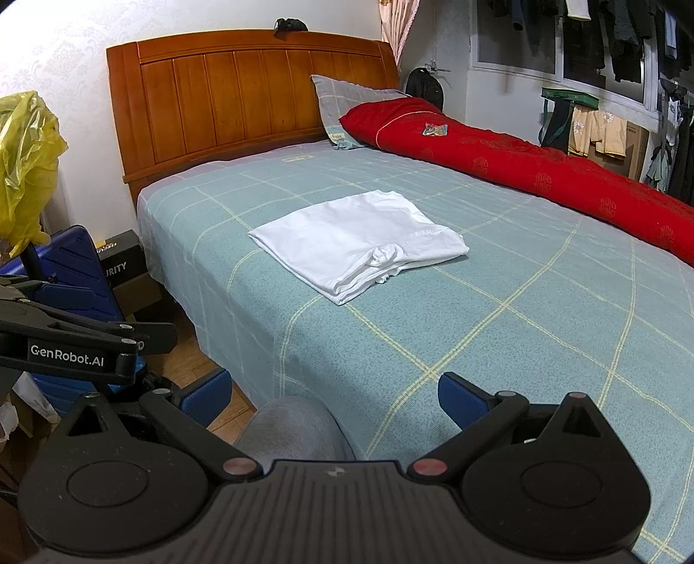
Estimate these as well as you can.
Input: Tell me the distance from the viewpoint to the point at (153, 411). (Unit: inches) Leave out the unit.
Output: 2.9
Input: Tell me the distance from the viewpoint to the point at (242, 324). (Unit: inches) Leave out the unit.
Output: 18.7
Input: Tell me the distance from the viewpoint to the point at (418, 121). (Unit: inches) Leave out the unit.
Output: 40.9
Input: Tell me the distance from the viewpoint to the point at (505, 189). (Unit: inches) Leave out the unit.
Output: 30.7
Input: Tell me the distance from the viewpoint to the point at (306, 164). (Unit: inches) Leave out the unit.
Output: 36.6
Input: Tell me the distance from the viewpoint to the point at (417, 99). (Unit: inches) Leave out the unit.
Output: 51.7
